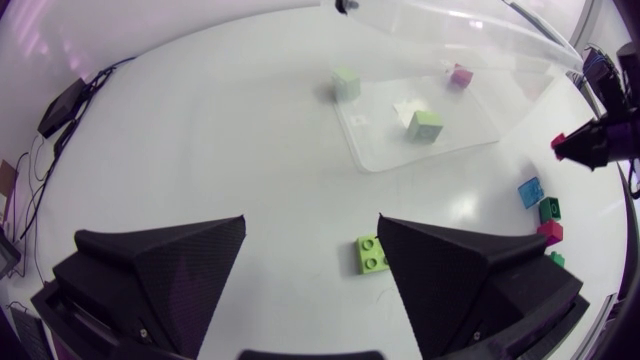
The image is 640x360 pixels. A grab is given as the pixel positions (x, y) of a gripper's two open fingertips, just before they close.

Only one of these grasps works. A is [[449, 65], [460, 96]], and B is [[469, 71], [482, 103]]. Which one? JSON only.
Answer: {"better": "A", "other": "misses"}

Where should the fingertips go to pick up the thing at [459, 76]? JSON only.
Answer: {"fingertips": [[445, 72], [473, 89]]}

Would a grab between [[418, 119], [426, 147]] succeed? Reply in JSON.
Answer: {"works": true}

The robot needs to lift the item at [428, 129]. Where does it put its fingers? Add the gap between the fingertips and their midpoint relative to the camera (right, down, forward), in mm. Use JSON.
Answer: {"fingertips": [[402, 110], [420, 156]], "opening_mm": 67, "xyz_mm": [115, -36, 240]}

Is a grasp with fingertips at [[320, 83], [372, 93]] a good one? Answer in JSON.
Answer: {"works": true}

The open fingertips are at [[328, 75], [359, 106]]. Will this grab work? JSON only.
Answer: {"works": true}

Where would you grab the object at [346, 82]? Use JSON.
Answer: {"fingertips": [[325, 80], [364, 101]]}

